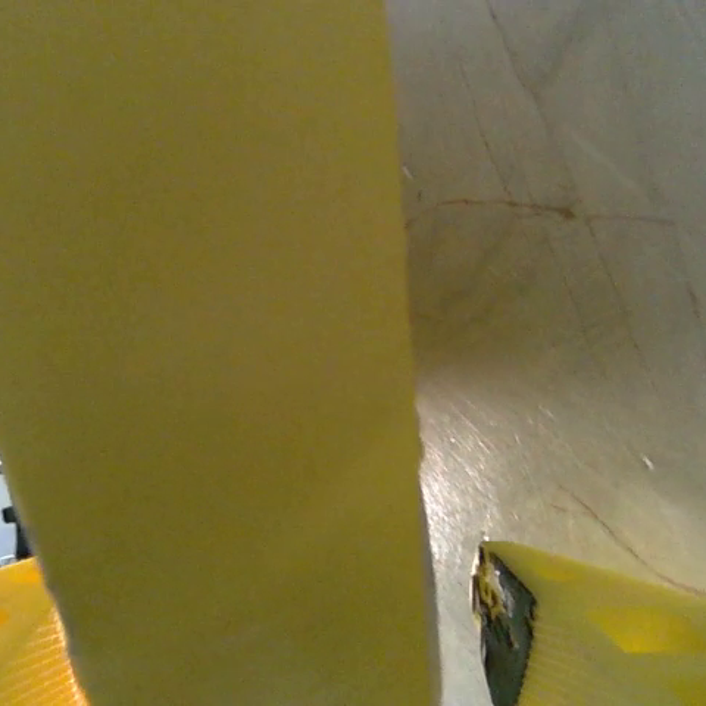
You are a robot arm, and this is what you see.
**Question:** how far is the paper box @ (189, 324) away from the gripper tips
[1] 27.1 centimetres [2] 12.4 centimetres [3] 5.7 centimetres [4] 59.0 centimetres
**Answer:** [3] 5.7 centimetres

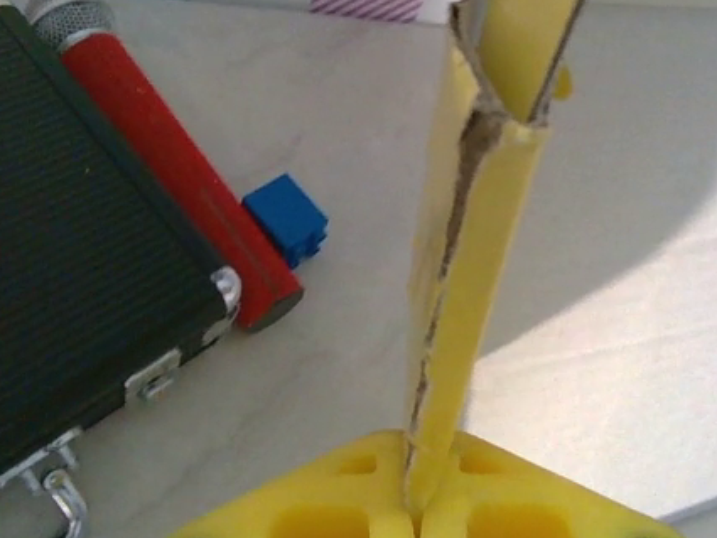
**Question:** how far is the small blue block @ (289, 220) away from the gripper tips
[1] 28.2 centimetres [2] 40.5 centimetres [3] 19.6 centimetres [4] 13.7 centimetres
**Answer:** [1] 28.2 centimetres

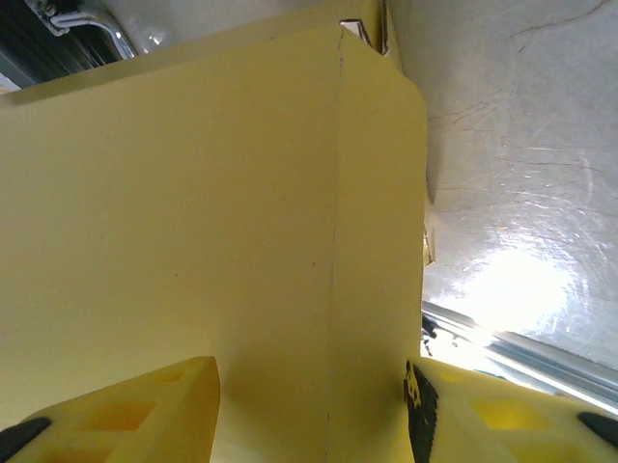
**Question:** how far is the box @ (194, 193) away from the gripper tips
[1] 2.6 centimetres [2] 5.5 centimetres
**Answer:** [2] 5.5 centimetres

